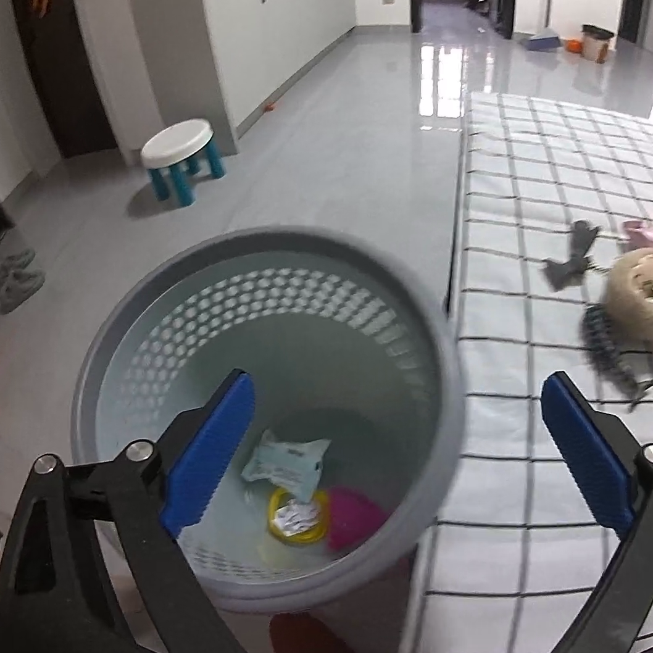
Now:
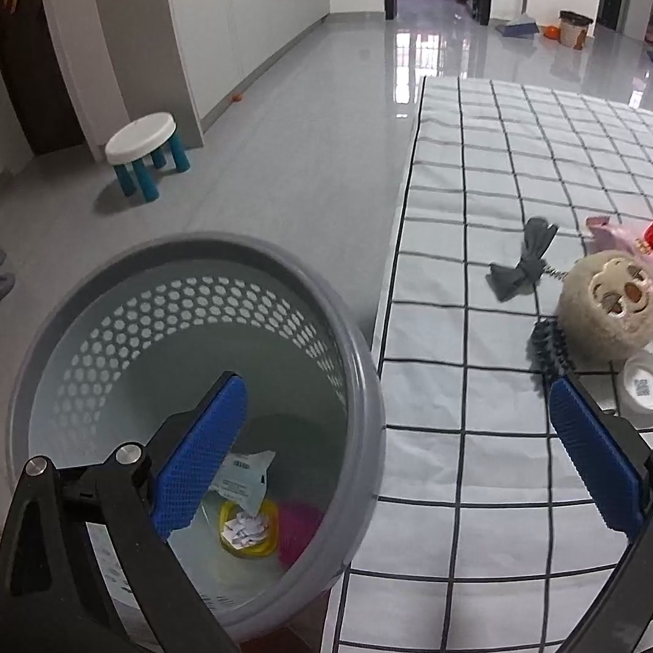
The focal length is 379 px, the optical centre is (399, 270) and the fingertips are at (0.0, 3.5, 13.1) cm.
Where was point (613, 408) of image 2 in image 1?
[650, 381]
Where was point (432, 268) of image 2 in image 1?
[496, 263]
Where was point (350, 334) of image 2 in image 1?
[434, 316]
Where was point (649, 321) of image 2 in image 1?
out of view
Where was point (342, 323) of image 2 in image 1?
[428, 305]
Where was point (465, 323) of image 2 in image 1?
[527, 308]
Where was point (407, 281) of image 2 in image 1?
[476, 273]
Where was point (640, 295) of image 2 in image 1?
out of view
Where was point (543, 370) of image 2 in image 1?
[594, 347]
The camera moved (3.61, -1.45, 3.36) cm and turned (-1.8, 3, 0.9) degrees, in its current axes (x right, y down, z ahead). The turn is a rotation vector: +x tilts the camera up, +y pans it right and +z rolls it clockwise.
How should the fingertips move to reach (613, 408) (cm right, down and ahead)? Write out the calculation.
Match in image 1: (650, 381)
Lens distortion: large, but it mostly cancels out here
Corrected for the turn = (650, 381) rotated by (1.8, -3, -0.9) degrees = (622, 361)
Shift in y = 361 - 408 = -47 px
Pixels from centre = 361 - 270 = 91 px
Depth = (focal length * move down - pixels from centre * move ahead) / shift = (379 * (-1.45) - 91 * 3.36) / (-47) = (-549.55 - 305.76) / (-47) = -855.31 / (-47) = 18.2 cm
Right of the camera: about 12.3 cm
Down from the camera: about 8.0 cm
Offset = (right, down, depth) - fingertips = (12.3, 8.0, 18.2) - (0.0, 3.5, 13.1) = (12.3, 4.5, 5.1) cm
Between the fingers? no
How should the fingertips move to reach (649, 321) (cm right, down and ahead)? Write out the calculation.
Match in image 1: out of view, so can't triangulate
Depth by eye: about 18.3 cm
Right of the camera: about 14.4 cm
Down from the camera: about 3.0 cm
Offset = (right, down, depth) - fingertips = (14.4, 3.0, 18.3) - (0.0, 3.5, 13.1) = (14.4, -0.5, 5.2) cm
Between the fingers? no
